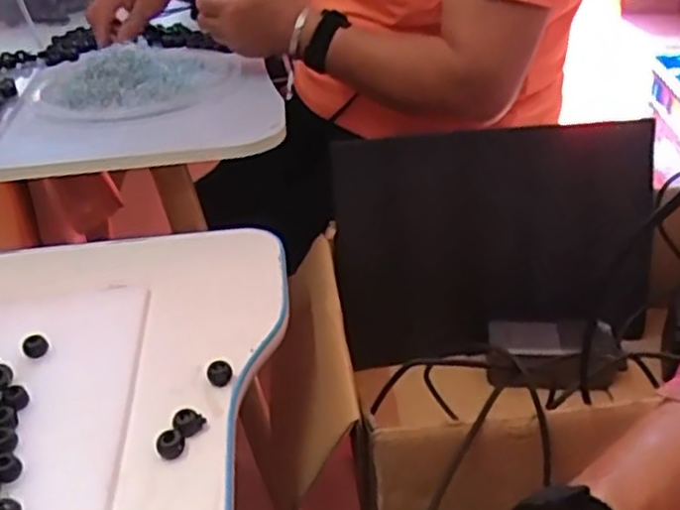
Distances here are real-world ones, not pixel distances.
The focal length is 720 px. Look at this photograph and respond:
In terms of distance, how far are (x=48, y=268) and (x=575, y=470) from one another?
0.50m

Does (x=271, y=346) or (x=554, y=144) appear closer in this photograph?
(x=271, y=346)

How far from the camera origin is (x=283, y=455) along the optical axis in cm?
63.8

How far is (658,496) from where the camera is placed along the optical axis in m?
0.33

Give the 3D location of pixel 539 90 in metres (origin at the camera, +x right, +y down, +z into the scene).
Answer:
(0.249, -0.205, 0.898)

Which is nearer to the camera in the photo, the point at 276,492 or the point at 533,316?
the point at 276,492

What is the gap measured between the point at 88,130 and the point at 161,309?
248 millimetres

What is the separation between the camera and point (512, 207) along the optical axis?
2.512ft

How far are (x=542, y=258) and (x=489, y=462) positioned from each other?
0.958 feet

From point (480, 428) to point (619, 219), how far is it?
351 millimetres

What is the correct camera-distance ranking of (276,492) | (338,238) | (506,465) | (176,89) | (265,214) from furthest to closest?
(265,214), (176,89), (338,238), (276,492), (506,465)

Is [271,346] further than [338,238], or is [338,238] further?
[338,238]

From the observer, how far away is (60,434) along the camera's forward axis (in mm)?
478

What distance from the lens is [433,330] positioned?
0.78 metres

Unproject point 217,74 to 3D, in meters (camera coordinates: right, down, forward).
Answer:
(-0.144, -0.211, 0.846)

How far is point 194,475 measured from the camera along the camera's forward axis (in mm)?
448

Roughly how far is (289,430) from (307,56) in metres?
0.42

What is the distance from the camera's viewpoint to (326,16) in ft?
2.65

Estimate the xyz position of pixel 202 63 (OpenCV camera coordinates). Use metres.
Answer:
(-0.171, -0.239, 0.895)

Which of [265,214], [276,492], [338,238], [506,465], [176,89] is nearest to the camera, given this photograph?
[506,465]

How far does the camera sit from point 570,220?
2.525 feet

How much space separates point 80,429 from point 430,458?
0.804 feet

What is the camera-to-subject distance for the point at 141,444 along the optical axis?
0.47 m
